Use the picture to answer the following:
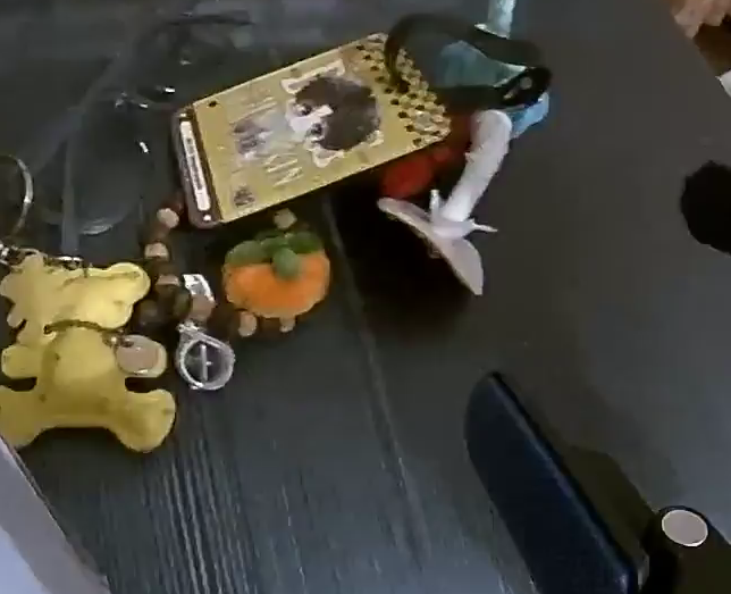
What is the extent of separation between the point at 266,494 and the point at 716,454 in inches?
7.58

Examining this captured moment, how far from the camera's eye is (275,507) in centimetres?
21.4

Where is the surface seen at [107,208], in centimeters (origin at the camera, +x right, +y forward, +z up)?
(-9.5, 24.4, 3.2)

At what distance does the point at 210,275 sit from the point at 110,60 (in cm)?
11.6

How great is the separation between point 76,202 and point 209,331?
0.072 metres

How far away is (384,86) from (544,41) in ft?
0.504

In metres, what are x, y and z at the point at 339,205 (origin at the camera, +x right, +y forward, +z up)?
(-0.010, 0.272, 0.036)

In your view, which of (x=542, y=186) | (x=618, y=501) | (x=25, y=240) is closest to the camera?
(x=618, y=501)

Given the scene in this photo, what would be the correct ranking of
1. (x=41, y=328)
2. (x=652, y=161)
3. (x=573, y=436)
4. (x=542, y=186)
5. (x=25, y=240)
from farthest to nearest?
1. (x=652, y=161)
2. (x=542, y=186)
3. (x=573, y=436)
4. (x=25, y=240)
5. (x=41, y=328)

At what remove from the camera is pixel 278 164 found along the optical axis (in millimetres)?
246

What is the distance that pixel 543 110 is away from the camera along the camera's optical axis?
0.292m

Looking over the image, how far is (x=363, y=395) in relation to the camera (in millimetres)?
240

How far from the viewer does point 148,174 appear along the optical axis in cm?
25.6

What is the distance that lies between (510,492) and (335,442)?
13.4cm

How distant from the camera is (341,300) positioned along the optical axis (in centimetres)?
25.4

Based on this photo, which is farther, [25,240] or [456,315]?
[456,315]

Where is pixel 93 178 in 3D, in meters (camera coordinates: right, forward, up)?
(-0.103, 0.249, 0.044)

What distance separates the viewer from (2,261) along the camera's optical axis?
0.221 m

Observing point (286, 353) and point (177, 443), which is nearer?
point (177, 443)

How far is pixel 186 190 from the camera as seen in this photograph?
0.246 metres

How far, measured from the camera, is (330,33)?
12.66 inches

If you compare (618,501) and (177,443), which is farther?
(177,443)

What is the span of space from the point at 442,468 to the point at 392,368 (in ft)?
0.131
